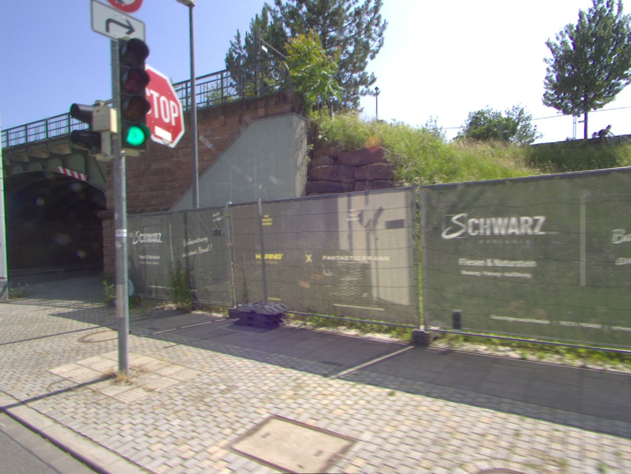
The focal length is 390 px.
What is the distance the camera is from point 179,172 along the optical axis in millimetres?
13738

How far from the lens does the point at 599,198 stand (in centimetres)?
390

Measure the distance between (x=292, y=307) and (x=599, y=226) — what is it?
4191mm

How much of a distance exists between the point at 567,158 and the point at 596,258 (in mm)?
17494

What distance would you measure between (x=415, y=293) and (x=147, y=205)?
12360mm

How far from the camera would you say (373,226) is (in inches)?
209

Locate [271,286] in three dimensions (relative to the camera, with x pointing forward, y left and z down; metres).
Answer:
(6.52, 0.75, 0.80)

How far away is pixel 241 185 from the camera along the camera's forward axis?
39.7 ft

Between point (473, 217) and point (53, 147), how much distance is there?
1928 centimetres

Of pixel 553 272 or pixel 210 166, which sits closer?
pixel 553 272

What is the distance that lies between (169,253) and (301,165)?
491 cm

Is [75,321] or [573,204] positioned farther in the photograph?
[75,321]

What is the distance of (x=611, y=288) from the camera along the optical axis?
3.88 meters

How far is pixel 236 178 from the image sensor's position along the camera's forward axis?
12.2 meters

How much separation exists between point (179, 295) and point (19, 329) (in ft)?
8.81

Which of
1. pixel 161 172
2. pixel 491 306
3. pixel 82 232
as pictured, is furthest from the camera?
pixel 82 232

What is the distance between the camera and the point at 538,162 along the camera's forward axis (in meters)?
18.6

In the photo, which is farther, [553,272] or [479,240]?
[479,240]

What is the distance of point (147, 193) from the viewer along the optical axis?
14.5m

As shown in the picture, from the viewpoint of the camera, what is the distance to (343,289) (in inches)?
224

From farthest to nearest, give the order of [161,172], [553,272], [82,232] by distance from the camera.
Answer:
[82,232]
[161,172]
[553,272]

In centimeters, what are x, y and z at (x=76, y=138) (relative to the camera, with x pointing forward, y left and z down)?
(421, 259, -103)

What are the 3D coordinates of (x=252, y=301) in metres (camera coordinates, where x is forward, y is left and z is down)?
(6.79, 1.10, 1.08)
